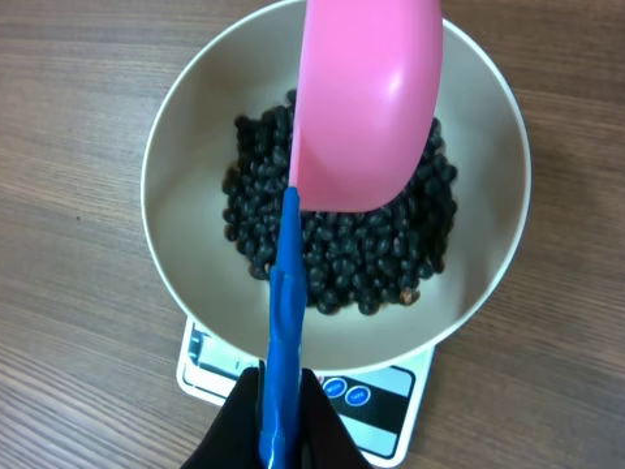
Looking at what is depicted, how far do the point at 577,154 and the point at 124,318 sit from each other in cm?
32.0

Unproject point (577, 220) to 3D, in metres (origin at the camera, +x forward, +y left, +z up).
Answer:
(0.257, -0.154, 0.008)

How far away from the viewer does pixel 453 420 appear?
0.855ft

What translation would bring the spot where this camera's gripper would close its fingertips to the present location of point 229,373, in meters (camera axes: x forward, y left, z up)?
(0.175, 0.046, -0.055)

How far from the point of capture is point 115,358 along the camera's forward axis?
12.00 inches

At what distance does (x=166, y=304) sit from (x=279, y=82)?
0.175 metres

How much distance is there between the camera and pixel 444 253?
22.2 cm

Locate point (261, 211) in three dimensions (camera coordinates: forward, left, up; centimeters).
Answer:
(23.5, 2.9, 1.3)

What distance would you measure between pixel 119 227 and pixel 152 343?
0.301 feet

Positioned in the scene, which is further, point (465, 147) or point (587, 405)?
point (587, 405)

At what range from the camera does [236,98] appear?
22.7 centimetres

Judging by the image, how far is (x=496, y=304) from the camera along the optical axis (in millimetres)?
261

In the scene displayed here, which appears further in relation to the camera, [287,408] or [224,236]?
[224,236]

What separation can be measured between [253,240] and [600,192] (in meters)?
0.203

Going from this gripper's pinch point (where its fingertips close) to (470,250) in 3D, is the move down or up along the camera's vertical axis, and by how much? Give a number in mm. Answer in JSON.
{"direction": "up", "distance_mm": 27}

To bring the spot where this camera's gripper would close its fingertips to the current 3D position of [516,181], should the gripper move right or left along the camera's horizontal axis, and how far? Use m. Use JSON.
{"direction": "right", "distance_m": 0.088}

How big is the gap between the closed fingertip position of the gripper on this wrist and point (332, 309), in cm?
13.5

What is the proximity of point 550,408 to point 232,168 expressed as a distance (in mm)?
230

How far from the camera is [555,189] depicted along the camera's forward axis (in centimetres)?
26.1

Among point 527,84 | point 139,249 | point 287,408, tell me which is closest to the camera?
point 287,408

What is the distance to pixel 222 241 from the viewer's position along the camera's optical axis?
238 mm

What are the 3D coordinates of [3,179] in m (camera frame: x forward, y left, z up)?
(0.338, 0.263, 0.047)

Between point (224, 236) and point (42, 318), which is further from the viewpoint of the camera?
point (42, 318)

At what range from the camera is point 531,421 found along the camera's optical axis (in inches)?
9.97

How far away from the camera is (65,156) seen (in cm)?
32.8

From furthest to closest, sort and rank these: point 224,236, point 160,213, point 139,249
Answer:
point 139,249
point 224,236
point 160,213

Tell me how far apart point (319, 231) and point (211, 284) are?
62 mm
